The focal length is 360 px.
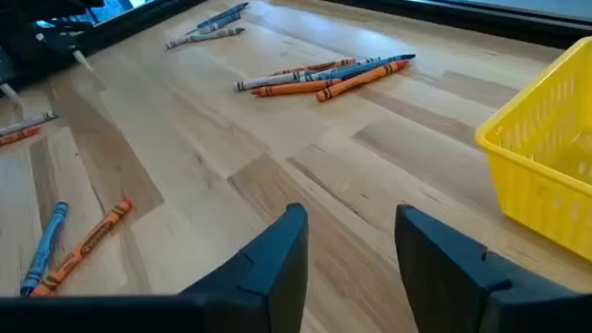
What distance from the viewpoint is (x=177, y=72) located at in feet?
1.52

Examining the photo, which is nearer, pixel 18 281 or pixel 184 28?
pixel 18 281

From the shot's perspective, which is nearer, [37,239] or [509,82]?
[509,82]

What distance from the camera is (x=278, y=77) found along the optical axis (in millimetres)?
365

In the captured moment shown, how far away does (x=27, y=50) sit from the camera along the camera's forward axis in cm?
55.7

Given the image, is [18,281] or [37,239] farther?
[37,239]

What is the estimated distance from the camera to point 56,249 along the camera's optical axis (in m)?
0.28

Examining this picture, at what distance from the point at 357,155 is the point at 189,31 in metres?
0.41

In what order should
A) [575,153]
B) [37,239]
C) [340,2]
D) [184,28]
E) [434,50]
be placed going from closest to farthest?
[575,153]
[37,239]
[434,50]
[340,2]
[184,28]

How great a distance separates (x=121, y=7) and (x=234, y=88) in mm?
410

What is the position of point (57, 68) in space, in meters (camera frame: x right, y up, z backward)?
(-0.373, 0.154, -0.591)

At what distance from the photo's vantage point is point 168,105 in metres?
0.40

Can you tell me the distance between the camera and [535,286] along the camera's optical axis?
0.06 metres

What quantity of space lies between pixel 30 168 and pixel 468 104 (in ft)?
1.37

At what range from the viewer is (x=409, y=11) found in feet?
1.30

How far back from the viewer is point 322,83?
335 millimetres

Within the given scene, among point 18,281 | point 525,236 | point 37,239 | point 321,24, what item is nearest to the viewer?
point 525,236

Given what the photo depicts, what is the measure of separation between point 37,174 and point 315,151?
0.28m

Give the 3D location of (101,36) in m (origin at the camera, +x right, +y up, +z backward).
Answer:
(-0.321, 0.216, -0.617)

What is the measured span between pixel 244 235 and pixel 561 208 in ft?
0.57

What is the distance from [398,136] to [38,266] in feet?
0.89

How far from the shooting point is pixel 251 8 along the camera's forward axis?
1.861 feet

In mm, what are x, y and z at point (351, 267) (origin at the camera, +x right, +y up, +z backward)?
(31, -56, -199)
